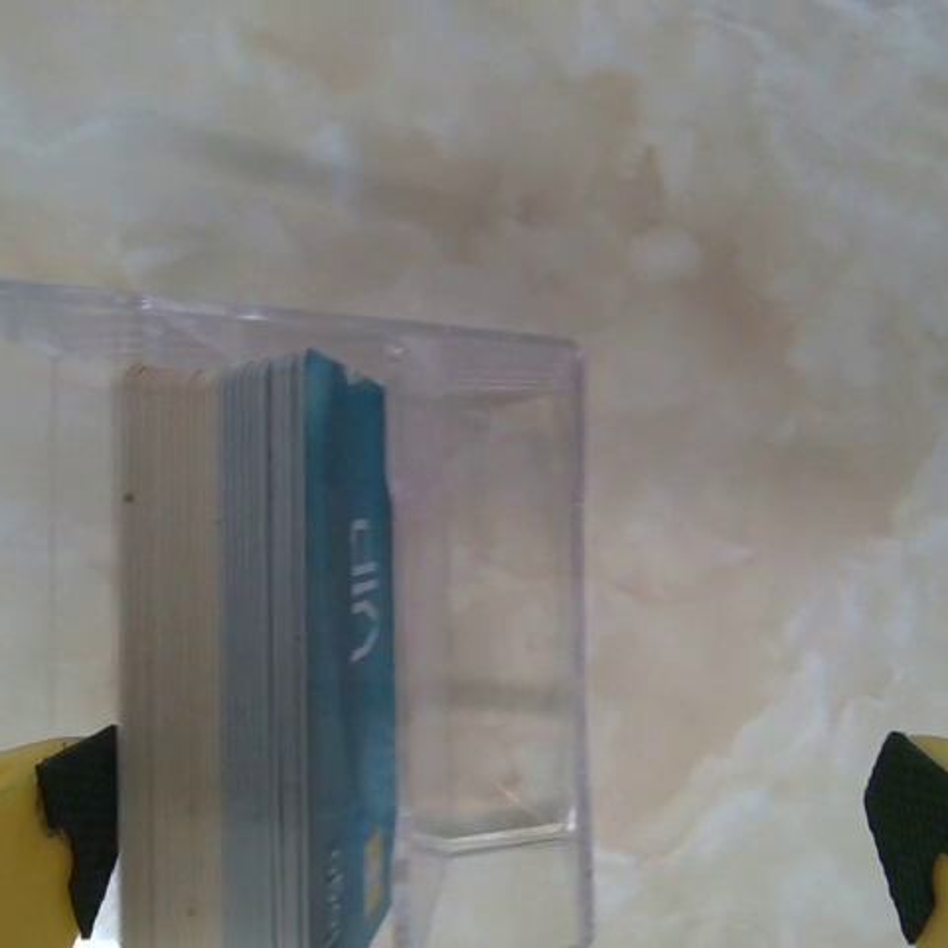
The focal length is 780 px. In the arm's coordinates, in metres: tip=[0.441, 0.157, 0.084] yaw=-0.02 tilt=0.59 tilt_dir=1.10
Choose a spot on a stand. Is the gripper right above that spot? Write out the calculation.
Stand: pixel (498, 595)
Where the gripper would land: (393, 673)
Error right in the picture ~ 0.024 m
Error up in the picture ~ 0.016 m
Picture right, in the arm's axes = (cos(yaw), sin(yaw)) = (cos(-0.02), sin(-0.02)) = (1.000, -0.020)
Picture up, in the arm's axes = (-sin(yaw), cos(yaw)) = (0.020, 1.000)
Move = error right * picture right + error up * picture up = 0.024 * (1.000, -0.020) + 0.016 * (0.020, 1.000) = (0.024, 0.016) m
Target = tip + move = (0.441, 0.157) + (0.024, 0.016) = (0.465, 0.173) m
Length of the move = sqrt(0.024**2 + 0.016**2) = 0.029 m
Lined up (within 0.02 m)? 0.029 >= 0.02, so no
